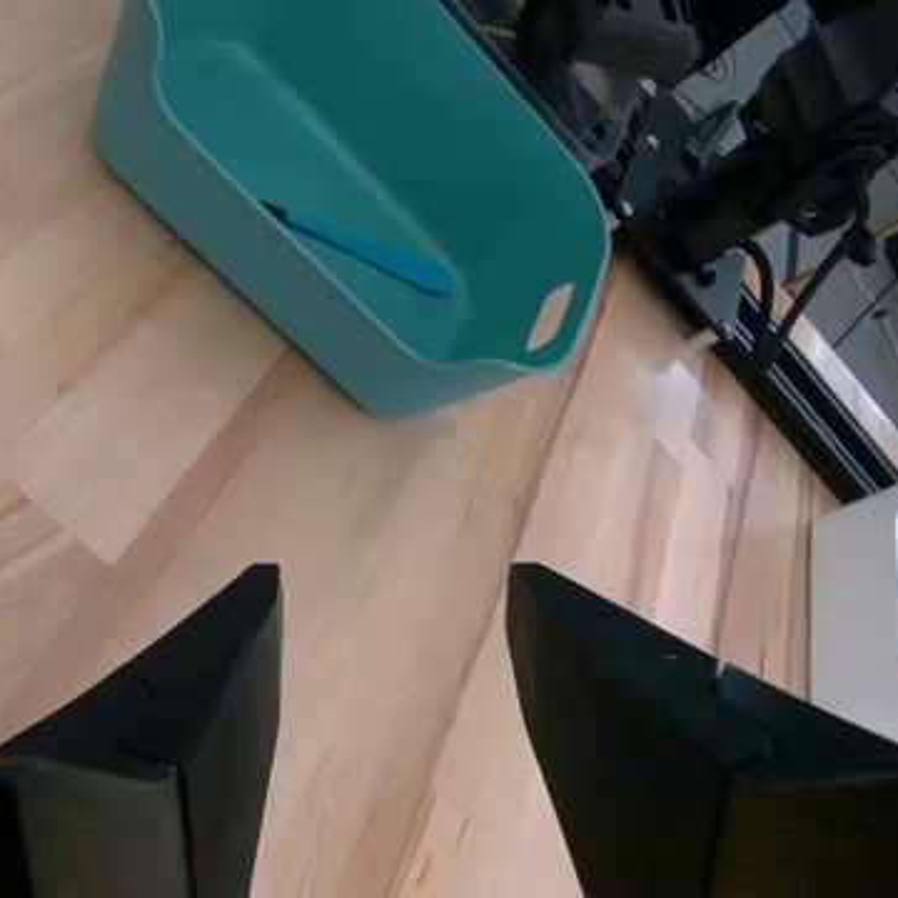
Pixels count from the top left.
To be level with the teal plastic tray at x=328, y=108, the gripper must still advance 0.321 meters.
To line the gripper up with the teal plastic tray, it should move 0.012 meters to the left and 0.075 meters up.
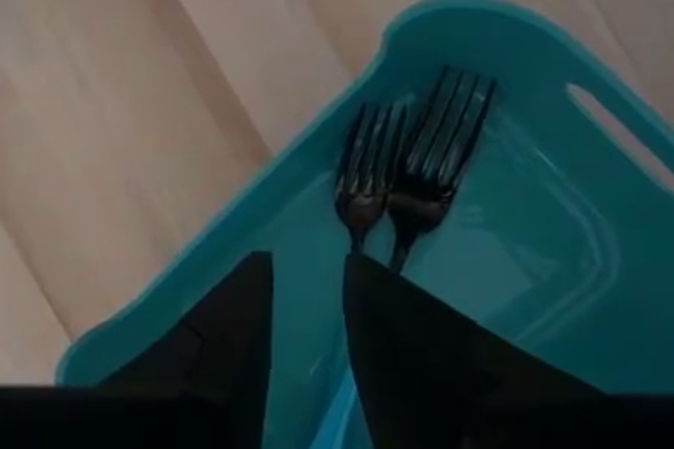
To be level with the teal tray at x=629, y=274, the gripper must still advance 0.095 meters.
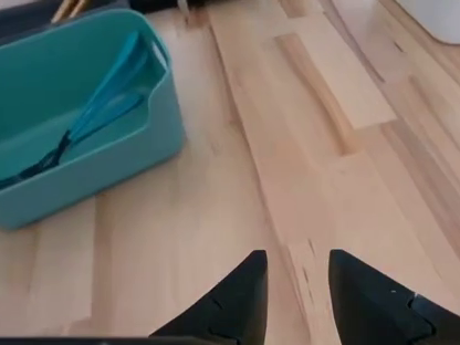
To be level with the teal tray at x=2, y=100, the gripper must still advance 0.243 meters.
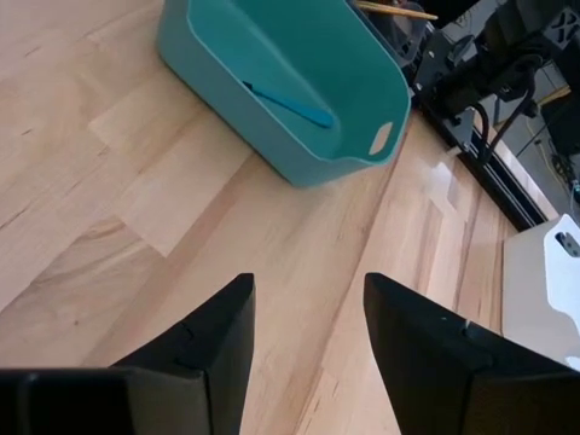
To be level with the teal plastic tray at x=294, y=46, the gripper must still advance 0.315 meters.
